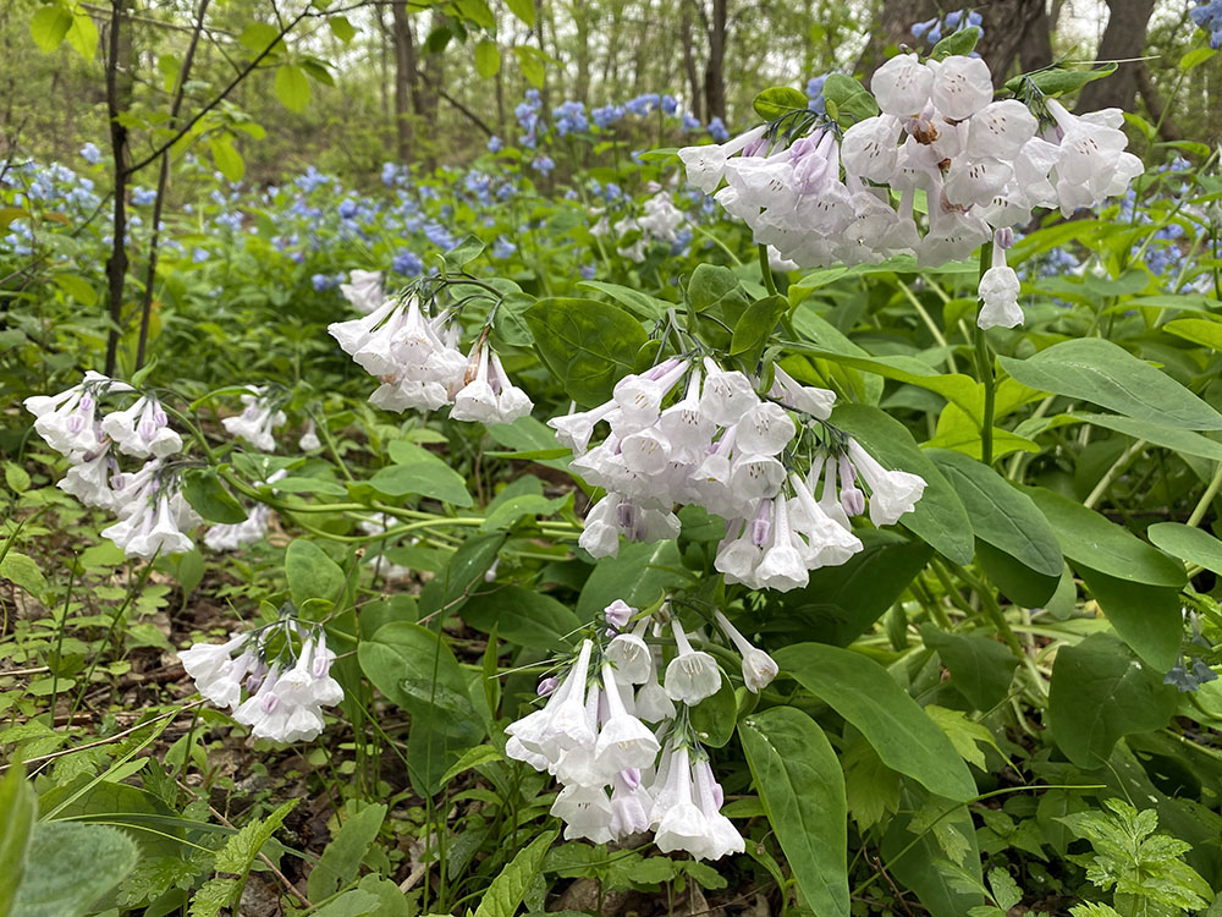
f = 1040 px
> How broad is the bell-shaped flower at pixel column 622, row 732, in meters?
About 0.011 m, judging by the image.
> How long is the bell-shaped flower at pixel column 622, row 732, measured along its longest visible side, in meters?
I'd guess 0.021 m.
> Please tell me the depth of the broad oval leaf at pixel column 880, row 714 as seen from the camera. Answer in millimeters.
The broad oval leaf at pixel column 880, row 714 sits about 253 mm away.
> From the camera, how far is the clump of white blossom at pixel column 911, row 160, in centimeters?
20.6 cm from the camera.
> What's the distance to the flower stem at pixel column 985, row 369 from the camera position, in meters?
That's 0.281 m.
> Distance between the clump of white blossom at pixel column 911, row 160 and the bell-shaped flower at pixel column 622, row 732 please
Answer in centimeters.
12.7 cm
